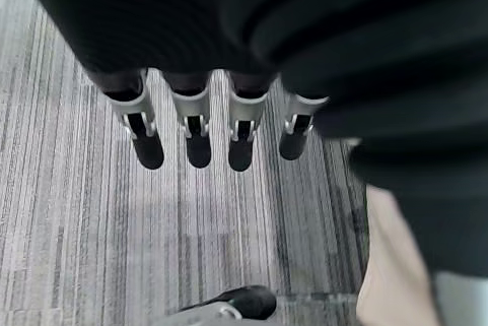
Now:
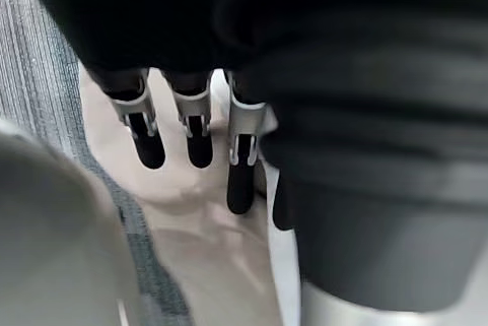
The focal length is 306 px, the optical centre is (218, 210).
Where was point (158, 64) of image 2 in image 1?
on the gripper
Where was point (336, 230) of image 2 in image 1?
on the gripper
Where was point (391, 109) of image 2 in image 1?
on the gripper
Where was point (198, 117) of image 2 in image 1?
on the gripper
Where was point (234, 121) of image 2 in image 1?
on the gripper
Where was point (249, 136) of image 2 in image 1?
on the gripper
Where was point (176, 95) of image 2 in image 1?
on the gripper
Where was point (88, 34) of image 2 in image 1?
on the gripper
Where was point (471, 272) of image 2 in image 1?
out of view
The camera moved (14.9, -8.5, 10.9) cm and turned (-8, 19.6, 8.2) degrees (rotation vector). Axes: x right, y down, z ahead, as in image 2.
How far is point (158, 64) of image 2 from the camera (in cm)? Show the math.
In image 1: it moves with the camera, so can't triangulate
Depth by eye ≈ 8.5 cm
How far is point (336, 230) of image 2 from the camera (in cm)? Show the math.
In image 1: it moves with the camera, so can't triangulate
Depth by eye ≈ 6.2 cm
